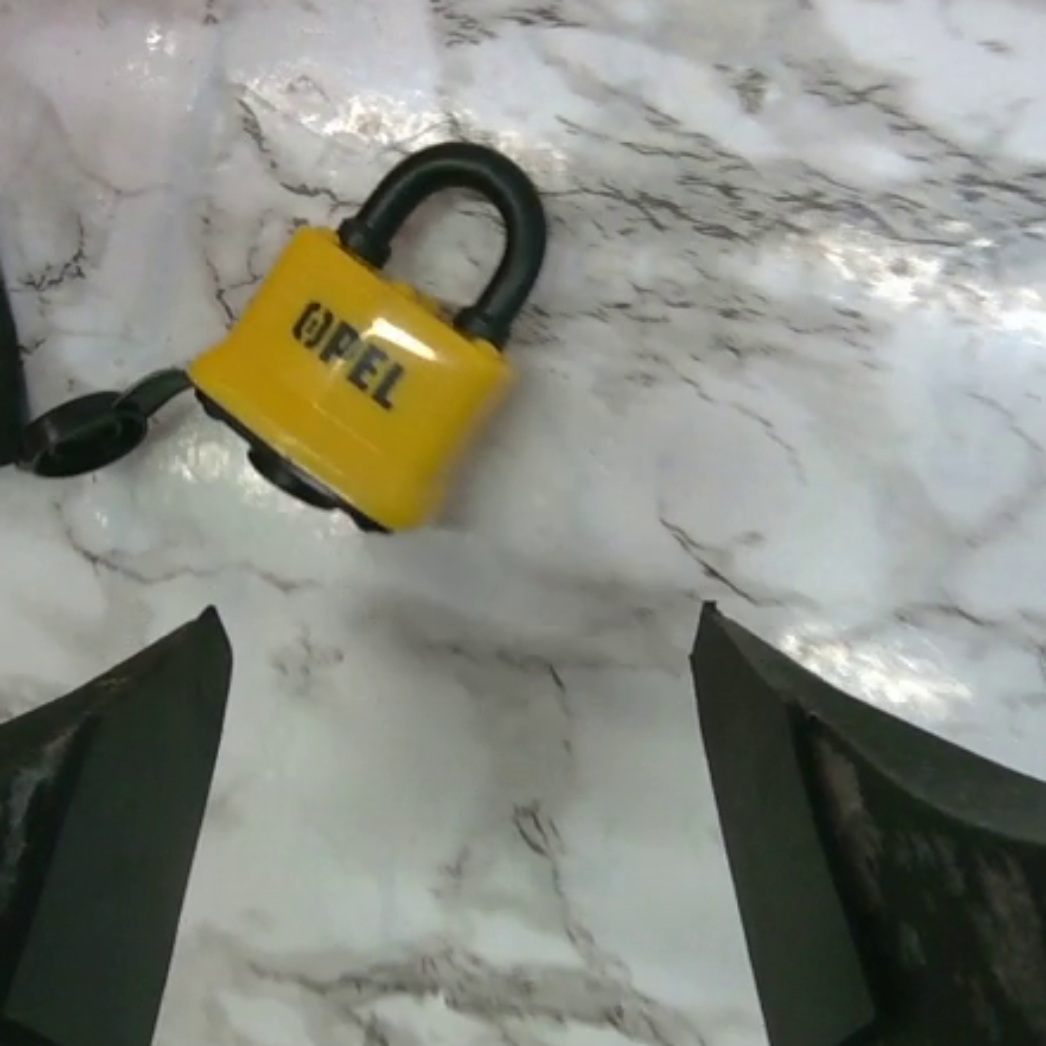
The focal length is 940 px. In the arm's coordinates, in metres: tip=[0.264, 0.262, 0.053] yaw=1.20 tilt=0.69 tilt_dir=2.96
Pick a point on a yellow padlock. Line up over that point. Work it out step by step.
Yellow padlock: at (356, 392)
Spot straight below the gripper: (497, 575)
Gap right in the picture ~ -0.019 m
Gap up in the picture ~ 0.039 m
Picture right, in the arm's axes = (cos(yaw), sin(yaw)) = (cos(1.20), sin(1.20)) = (0.362, 0.932)
Picture up, in the arm's axes = (-sin(yaw), cos(yaw)) = (-0.932, 0.362)
Move = gap right * picture right + gap up * picture up = -0.019 * (0.362, 0.932) + 0.039 * (-0.932, 0.362) = (-0.043, -0.004) m
Goal = tip + move = (0.264, 0.262) + (-0.043, -0.004) = (0.221, 0.258) m
Length of the move = sqrt((-0.043)**2 + (-0.004)**2) = 0.043 m
Lined up before moving (within 0.02 m)? 0.043 >= 0.02, so no
